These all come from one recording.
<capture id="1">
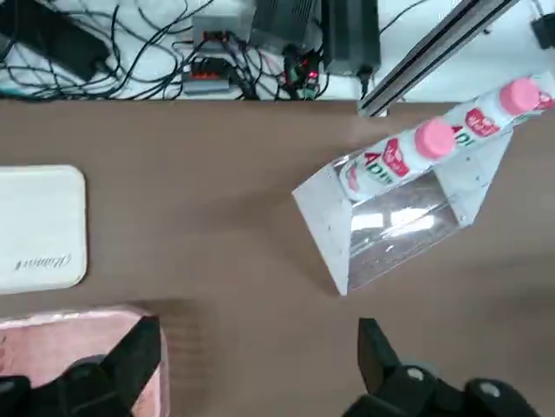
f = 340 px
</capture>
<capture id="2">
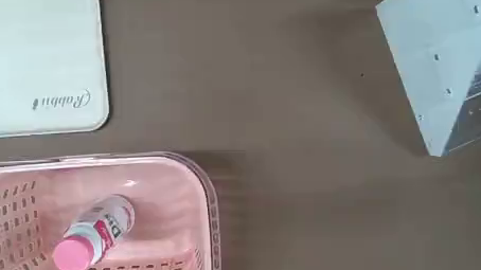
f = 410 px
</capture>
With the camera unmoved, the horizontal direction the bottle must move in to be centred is right.
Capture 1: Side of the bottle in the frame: right.
